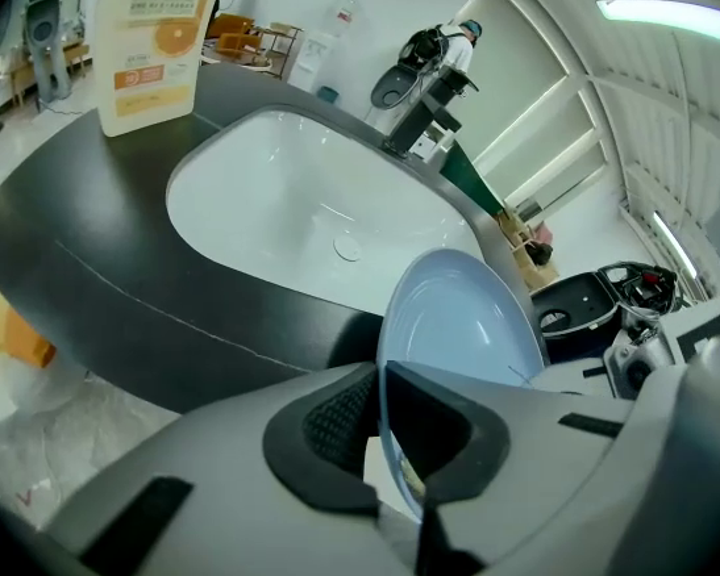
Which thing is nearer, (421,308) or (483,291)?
(421,308)

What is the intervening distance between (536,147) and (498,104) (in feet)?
3.206

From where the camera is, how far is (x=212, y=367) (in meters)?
0.085

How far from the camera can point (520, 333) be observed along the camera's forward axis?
0.620 feet

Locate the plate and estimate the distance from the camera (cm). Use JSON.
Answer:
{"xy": [466, 326], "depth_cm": 17.5}

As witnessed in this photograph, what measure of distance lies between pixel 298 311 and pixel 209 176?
160mm

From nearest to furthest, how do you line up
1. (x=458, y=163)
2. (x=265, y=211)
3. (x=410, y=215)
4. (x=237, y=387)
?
1. (x=237, y=387)
2. (x=265, y=211)
3. (x=410, y=215)
4. (x=458, y=163)

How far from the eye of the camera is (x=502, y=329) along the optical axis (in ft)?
0.626

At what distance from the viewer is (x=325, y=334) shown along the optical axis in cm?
12.1

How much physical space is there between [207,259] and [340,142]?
291 mm

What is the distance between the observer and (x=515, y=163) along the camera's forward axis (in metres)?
2.205

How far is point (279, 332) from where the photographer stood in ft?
0.355

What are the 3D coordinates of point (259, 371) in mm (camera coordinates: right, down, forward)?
(-52, 44, 96)

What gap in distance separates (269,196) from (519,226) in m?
3.180

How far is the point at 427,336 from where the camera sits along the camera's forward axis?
0.506 feet

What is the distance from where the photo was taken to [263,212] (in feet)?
0.830

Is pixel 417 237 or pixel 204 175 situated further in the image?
pixel 417 237

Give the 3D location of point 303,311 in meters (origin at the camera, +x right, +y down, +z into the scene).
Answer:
(-0.035, 0.014, 0.120)
